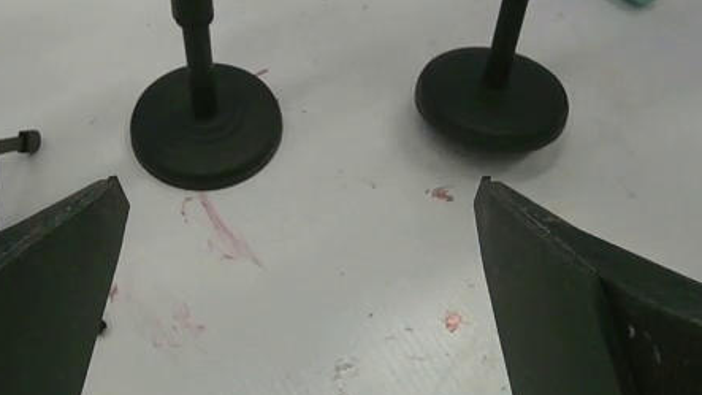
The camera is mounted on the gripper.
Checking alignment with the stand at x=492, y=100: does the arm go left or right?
Right, judging by the image.
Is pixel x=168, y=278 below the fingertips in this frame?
Yes.
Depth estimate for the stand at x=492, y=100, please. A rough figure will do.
Close to 44 cm.
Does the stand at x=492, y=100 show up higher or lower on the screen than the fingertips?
In the image, the stand at x=492, y=100 appears higher than the fingertips.
